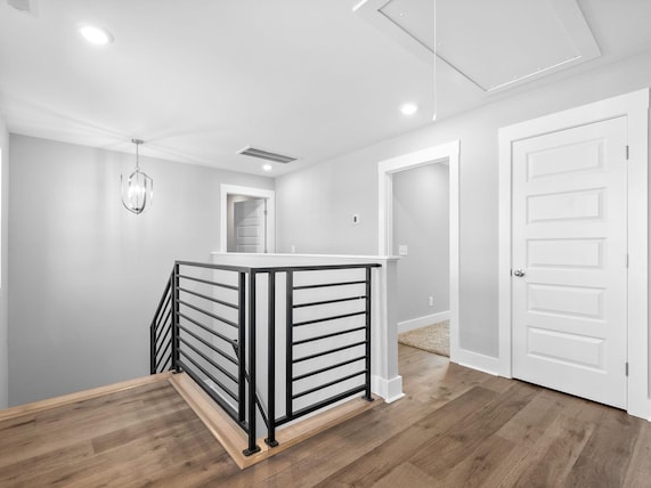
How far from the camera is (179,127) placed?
11.3ft

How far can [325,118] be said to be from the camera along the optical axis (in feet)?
10.6

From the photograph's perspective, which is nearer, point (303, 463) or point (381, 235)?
point (303, 463)

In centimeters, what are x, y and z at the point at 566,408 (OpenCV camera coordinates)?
(165, 113, 226)

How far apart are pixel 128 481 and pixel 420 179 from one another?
436 cm

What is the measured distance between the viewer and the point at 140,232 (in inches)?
177

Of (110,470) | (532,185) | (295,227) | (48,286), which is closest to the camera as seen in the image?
(110,470)

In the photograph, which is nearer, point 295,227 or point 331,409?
point 331,409

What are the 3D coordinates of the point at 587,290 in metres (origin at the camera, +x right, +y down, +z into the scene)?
(1.89, 0.33, 2.39)

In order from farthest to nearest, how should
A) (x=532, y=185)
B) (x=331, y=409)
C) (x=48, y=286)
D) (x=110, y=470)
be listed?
(x=48, y=286), (x=532, y=185), (x=331, y=409), (x=110, y=470)

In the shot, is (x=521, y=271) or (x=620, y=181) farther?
(x=521, y=271)

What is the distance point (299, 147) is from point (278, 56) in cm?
197

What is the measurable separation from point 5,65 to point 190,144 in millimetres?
1831

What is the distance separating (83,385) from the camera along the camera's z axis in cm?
407

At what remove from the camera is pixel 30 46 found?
2.05 meters

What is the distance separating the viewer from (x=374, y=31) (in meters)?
1.96

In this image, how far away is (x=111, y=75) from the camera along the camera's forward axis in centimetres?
241

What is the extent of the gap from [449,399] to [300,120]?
277 centimetres

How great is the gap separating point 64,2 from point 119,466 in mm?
2357

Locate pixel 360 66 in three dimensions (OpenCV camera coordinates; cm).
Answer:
(25, -125, 233)

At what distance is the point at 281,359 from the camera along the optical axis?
138 inches

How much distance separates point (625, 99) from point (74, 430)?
4.08 m

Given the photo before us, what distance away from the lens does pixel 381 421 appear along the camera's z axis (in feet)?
6.90
